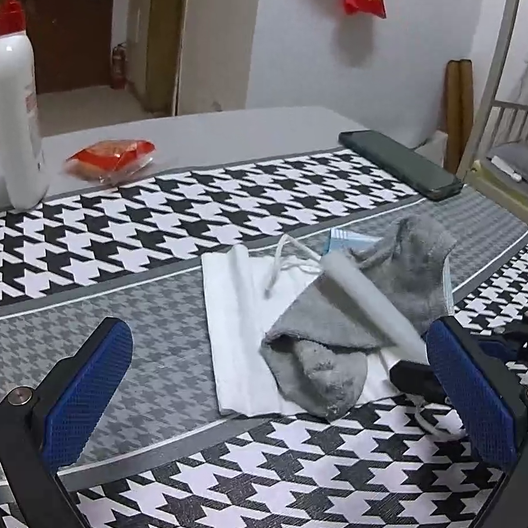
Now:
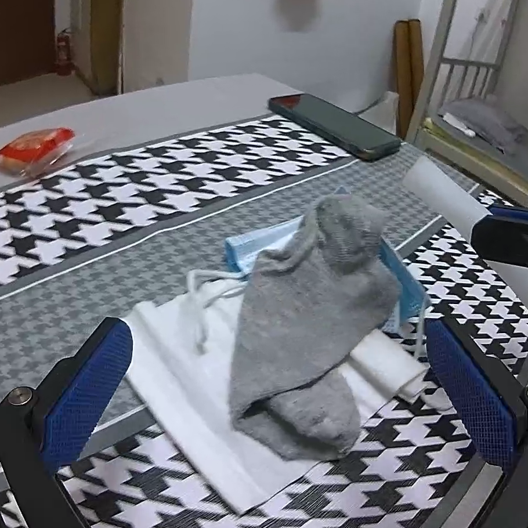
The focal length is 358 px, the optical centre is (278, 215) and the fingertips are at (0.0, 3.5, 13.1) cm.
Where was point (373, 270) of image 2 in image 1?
[429, 295]
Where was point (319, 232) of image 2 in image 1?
[396, 243]
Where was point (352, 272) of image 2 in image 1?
[412, 291]
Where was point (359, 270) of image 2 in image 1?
[417, 291]
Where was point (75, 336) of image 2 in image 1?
[163, 344]
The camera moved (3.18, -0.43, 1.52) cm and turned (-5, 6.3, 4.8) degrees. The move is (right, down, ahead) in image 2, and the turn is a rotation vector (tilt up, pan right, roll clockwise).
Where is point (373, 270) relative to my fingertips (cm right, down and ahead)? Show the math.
In image 1: (429, 295)
Lens distortion: too large to triangulate
Depth by eye ≈ 19.0 cm
Right of the camera ≈ 5.2 cm
Down from the camera ≈ 3.0 cm
Offset = (right, down, depth) - fingertips = (5.2, 3.0, 19.0) - (0.0, 3.5, 13.1) = (5.2, -0.5, 5.9) cm
Between the fingers? no
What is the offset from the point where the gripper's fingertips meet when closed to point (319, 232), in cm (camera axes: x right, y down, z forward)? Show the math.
In image 1: (396, 243)
Lens distortion: too large to triangulate
Depth by eye ≈ 20.1 cm
Right of the camera = (x - centre x) · depth / focal length = (319 - 278) · 20.1 / 358 = 2.3 cm
Down from the camera = (y - centre y) · depth / focal length = (232 - 215) · 20.1 / 358 = 1.0 cm
Offset = (right, down, depth) - fingertips = (2.3, 1.0, 20.1) - (0.0, 3.5, 13.1) = (2.3, -2.5, 7.0) cm
Between the fingers? no
